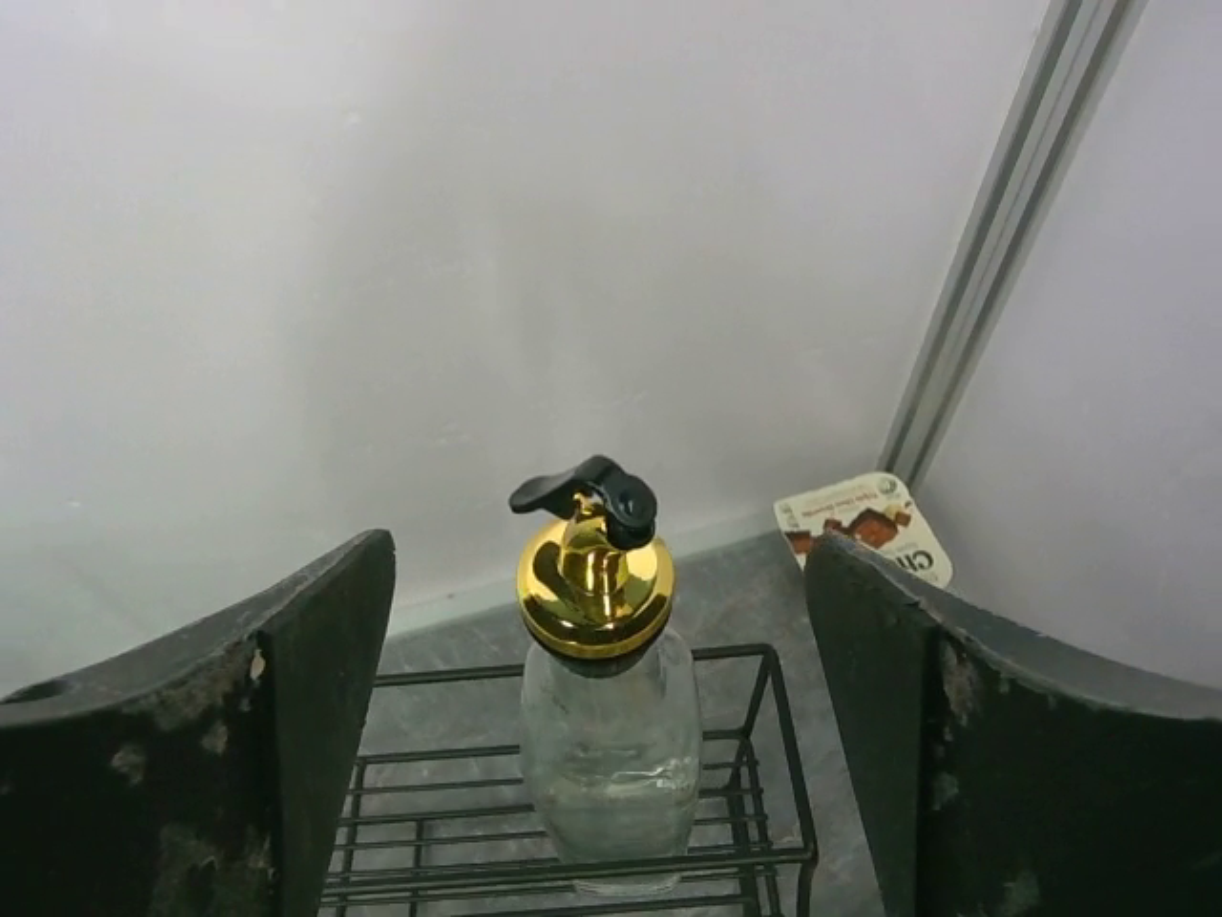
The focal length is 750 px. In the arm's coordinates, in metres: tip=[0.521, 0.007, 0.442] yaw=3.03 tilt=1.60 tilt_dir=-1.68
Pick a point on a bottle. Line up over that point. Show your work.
Bottle: pixel (579, 564)
Spot straight below the gripper: (596, 551)
Error right in the image ≈ -0.004 m
Error up in the image ≈ 0.003 m
Image right, in the arm's axes = (cos(yaw), sin(yaw)) = (cos(3.03), sin(3.03)) = (-0.994, 0.111)
Image up, in the arm's axes = (-sin(yaw), cos(yaw)) = (-0.111, -0.994)
Move = error right × image right + error up × image up = -0.004 × (-0.994, 0.111) + 0.003 × (-0.111, -0.994) = (0.004, -0.003) m
Goal = tip + move = (0.521, 0.007) + (0.004, -0.003) = (0.525, 0.004) m
Length of the move = √(0.004² + (-0.003)²) = 0.005 m
Lined up before moving (within 0.02 m)? 0.005 < 0.02, so yes
